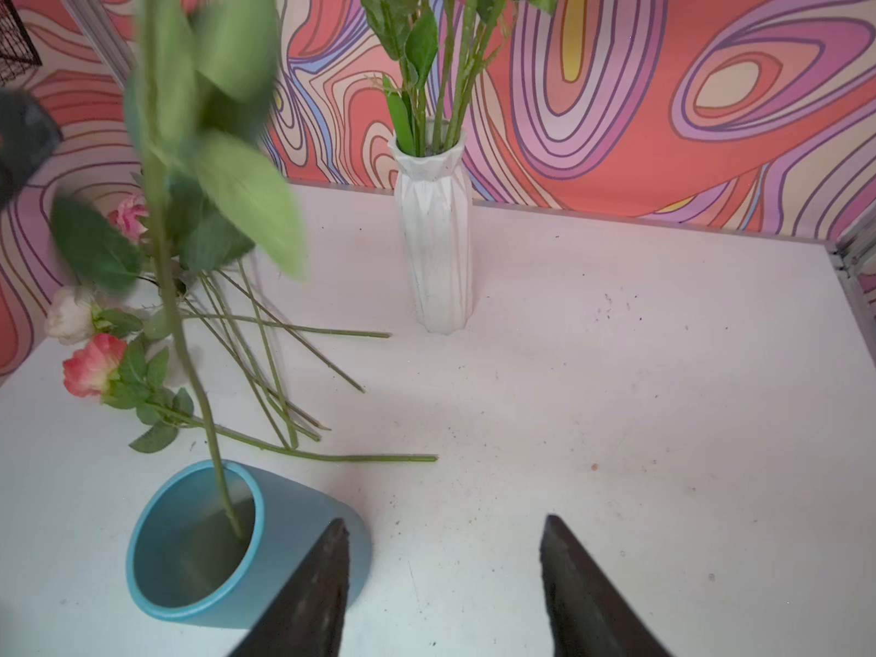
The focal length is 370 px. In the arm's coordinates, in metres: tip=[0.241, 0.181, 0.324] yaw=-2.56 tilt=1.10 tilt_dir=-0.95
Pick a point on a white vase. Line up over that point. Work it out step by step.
White vase: pixel (432, 188)
Where the gripper would land: (464, 599)
Error right in the picture: about -0.019 m
Error up in the picture: about 0.289 m
Picture right, in the arm's axes = (cos(yaw), sin(yaw)) = (cos(-2.56), sin(-2.56)) = (-0.836, -0.549)
Picture up, in the arm's axes = (-sin(yaw), cos(yaw)) = (0.549, -0.836)
Move = error right * picture right + error up * picture up = -0.019 * (-0.836, -0.549) + 0.289 * (0.549, -0.836) = (0.175, -0.231) m
Target = tip + move = (0.241, 0.181) + (0.175, -0.231) = (0.416, -0.050) m
Length of the move = sqrt(0.175^2 + (-0.231)^2) = 0.290 m
Already lined up (within 0.02 m)? 0.290 >= 0.02, so no
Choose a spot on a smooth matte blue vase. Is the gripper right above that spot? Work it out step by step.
Smooth matte blue vase: pixel (184, 551)
Where the gripper would land: (464, 599)
Error right in the picture: about -0.169 m
Error up in the picture: about 0.014 m
Picture right, in the arm's axes = (cos(yaw), sin(yaw)) = (cos(-2.56), sin(-2.56)) = (-0.836, -0.549)
Picture up, in the arm's axes = (-sin(yaw), cos(yaw)) = (0.549, -0.836)
Move = error right * picture right + error up * picture up = -0.169 * (-0.836, -0.549) + 0.014 * (0.549, -0.836) = (0.149, 0.081) m
Target = tip + move = (0.241, 0.181) + (0.149, 0.081) = (0.390, 0.262) m
Length of the move = sqrt(0.149^2 + 0.081^2) = 0.170 m
Lined up (within 0.02 m)? 0.170 >= 0.02, so no
